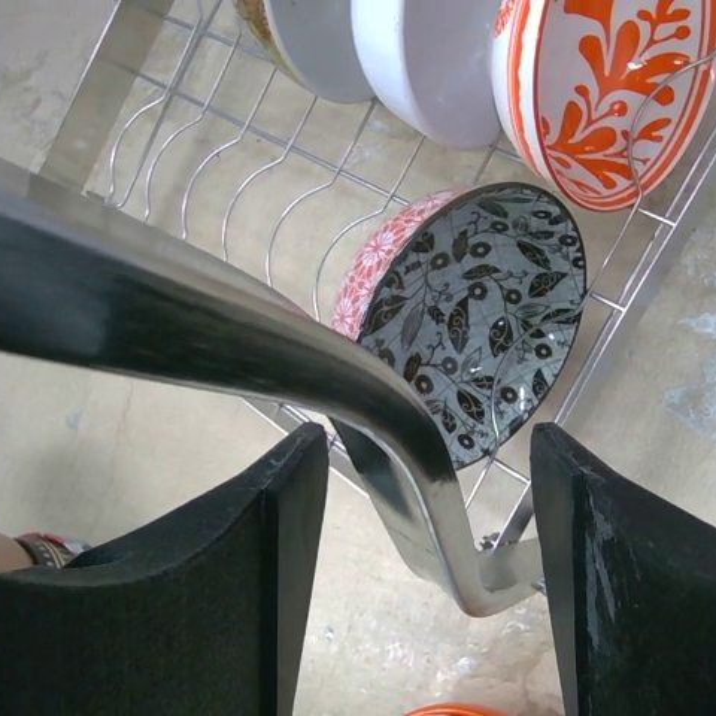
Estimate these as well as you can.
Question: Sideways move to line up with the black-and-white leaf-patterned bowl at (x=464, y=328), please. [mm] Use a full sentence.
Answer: In the left-right direction, the black-and-white leaf-patterned bowl at (x=464, y=328) is displaced from the claw by 14 millimetres to the right.

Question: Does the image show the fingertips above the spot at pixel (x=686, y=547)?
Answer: Yes.

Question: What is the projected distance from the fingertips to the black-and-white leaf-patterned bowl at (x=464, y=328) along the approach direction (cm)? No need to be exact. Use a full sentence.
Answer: Along the gripper's pointing direction, the black-and-white leaf-patterned bowl at (x=464, y=328) lies ahead of the fingertips by 10 centimetres.

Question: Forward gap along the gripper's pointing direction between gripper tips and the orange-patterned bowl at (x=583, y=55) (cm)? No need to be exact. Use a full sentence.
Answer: The orange-patterned bowl at (x=583, y=55) lies ahead of the gripper tips, along the gripper axis, by 16 centimetres.

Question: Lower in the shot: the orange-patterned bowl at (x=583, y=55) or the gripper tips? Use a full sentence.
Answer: The gripper tips are lower in the shot.

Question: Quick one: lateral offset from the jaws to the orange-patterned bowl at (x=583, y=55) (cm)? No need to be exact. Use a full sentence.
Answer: Compared with the fingertips, the orange-patterned bowl at (x=583, y=55) sits off to the side by 6 centimetres to the right.

